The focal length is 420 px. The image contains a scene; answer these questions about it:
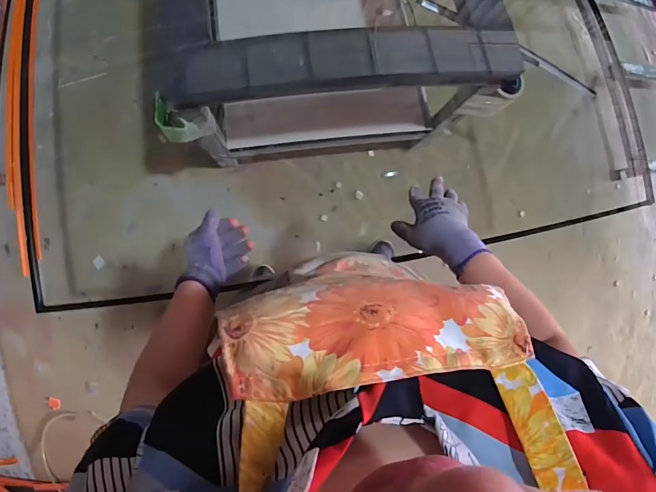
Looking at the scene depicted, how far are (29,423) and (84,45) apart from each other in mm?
1506

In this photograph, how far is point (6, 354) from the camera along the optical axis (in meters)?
1.24

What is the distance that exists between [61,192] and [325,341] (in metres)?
1.40

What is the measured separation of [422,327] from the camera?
0.822 ft

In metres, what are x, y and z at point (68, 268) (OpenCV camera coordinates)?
(-0.915, 0.091, 1.293)

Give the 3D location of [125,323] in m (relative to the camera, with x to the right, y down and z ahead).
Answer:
(-0.696, 0.282, 1.330)

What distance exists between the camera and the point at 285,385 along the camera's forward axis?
22.8cm

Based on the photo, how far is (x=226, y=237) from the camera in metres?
0.62

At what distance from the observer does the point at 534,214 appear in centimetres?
137.8

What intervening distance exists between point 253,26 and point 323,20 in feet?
0.69

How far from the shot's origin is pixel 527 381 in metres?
0.22

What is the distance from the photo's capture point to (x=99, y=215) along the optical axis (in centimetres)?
129.4

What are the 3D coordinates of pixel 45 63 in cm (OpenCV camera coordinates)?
(-108.0, -72.2, 125.9)

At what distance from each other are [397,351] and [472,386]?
0.171 feet

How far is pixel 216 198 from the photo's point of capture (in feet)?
4.40

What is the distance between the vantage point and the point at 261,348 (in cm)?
24.6

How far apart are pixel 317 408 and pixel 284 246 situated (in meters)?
1.12

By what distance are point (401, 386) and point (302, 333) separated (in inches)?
2.78
